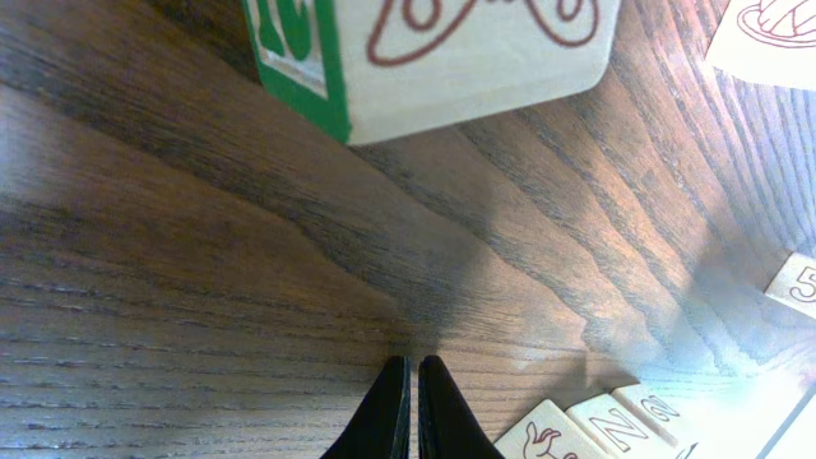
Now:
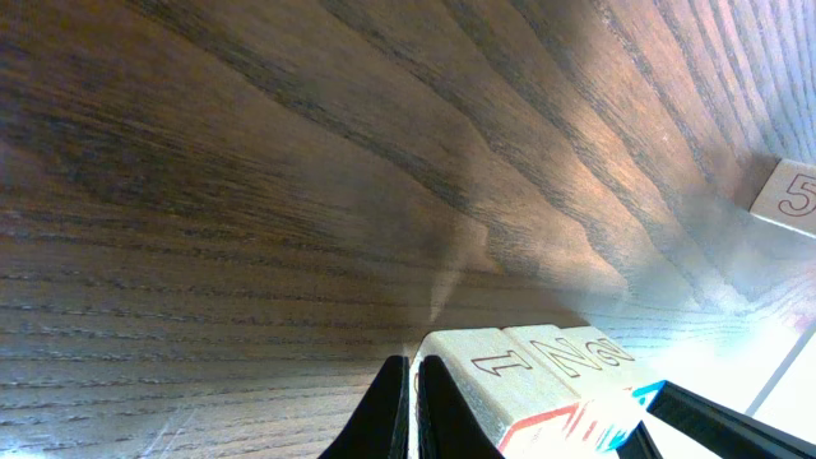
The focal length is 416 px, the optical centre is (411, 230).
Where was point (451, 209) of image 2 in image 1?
[569, 310]
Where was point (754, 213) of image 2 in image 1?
[768, 294]
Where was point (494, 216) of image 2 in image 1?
[591, 312]
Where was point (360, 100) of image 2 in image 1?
[540, 253]
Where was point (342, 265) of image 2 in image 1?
[504, 350]
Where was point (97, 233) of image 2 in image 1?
[403, 338]
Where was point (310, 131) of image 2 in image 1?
[512, 273]
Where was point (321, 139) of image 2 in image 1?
[516, 277]
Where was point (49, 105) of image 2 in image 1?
[412, 275]
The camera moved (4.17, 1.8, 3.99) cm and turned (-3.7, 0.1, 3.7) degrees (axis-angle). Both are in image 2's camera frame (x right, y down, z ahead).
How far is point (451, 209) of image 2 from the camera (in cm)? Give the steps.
Match in image 1: (569, 310)
Lens distortion: small
With the camera's turn undone = (569, 310) rotated by (3.7, -0.1, -3.7) degrees = (571, 272)
Parallax in x = 571 - 451 = 120 px
Pixels from centre = 571 - 411 = 160 px
Depth = (focal length * move right - pixels from centre * move ahead) / parallax = (416 * 4.17 - 160 * 3.99) / 120 = (1734.72 - 638.4) / 120 = 1096.32 / 120 = 9.1 cm
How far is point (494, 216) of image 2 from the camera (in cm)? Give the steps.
Match in image 1: (591, 312)
Lens distortion: small
With the camera's turn undone = (591, 312) rotated by (3.7, -0.1, -3.7) degrees = (592, 273)
Parallax in x = 592 - 494 = 98 px
Pixels from centre = 592 - 411 = 181 px
Depth = (focal length * move right - pixels from centre * move ahead) / parallax = (416 * 4.17 - 181 * 3.99) / 98 = (1734.72 - 722.19) / 98 = 1012.53 / 98 = 10.3 cm
